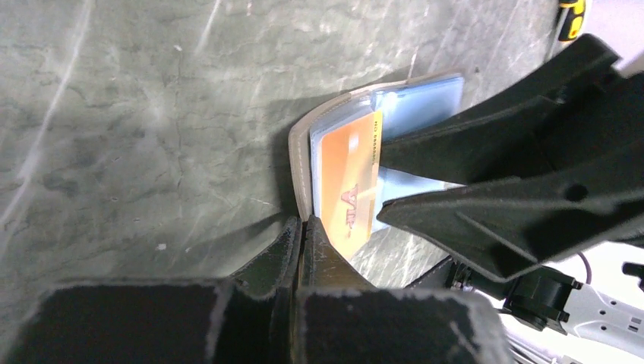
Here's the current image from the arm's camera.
<question>Which side would I find the orange card at 349,145 on relative to my fingers, left or right?</question>
<answer>Right.</answer>
<question>How far forward must the end effector still travel before its fingertips come level with the orange card at 349,145?</question>
<answer>Approx. 3.2 cm.</answer>
